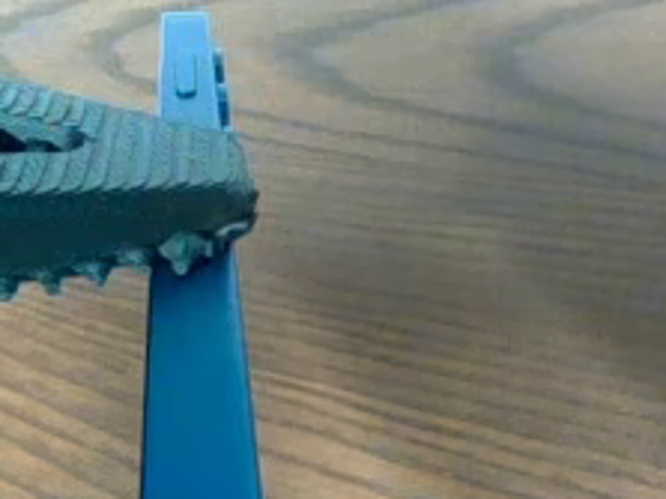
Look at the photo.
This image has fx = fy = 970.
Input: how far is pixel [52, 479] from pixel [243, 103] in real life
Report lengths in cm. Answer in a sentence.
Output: Taking depth into account, pixel [243, 103] and pixel [52, 479] are 18.5 cm apart.
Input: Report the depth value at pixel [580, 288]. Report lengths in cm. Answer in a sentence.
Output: The distance from the camera to pixel [580, 288] is 34.6 cm.
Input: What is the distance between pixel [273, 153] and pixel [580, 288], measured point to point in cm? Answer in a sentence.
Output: The distance of pixel [273, 153] from pixel [580, 288] is about 14.0 cm.
